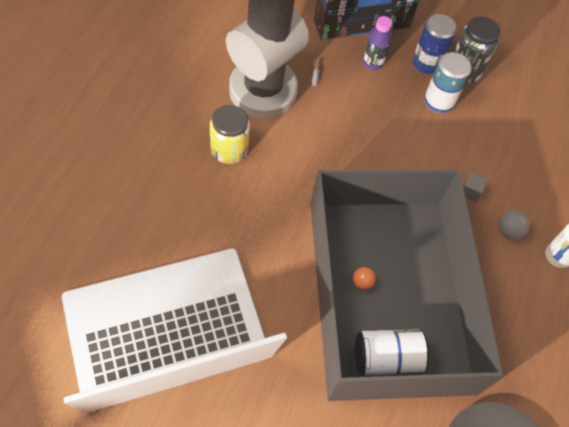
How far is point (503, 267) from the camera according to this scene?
131.2 cm

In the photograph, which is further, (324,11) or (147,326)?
(324,11)

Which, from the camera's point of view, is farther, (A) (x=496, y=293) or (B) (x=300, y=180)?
(B) (x=300, y=180)

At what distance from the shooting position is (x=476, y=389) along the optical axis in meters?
1.150

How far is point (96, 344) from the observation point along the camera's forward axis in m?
1.164

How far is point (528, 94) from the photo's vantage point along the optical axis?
1524mm

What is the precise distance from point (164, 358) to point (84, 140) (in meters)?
0.481

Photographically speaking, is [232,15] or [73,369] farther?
[232,15]

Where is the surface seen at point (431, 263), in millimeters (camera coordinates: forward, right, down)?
(1300, 275, 94)

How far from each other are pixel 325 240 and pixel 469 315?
28.6cm

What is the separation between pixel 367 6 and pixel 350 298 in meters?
0.648

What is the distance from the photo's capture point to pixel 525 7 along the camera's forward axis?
1.656 meters

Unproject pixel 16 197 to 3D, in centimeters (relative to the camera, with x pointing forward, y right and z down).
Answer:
(130.0, -50.1, -3.1)

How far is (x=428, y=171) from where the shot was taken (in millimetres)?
1259

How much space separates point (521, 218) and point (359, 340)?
1.325 feet

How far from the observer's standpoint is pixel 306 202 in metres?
1.346

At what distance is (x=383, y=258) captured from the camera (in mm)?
1297
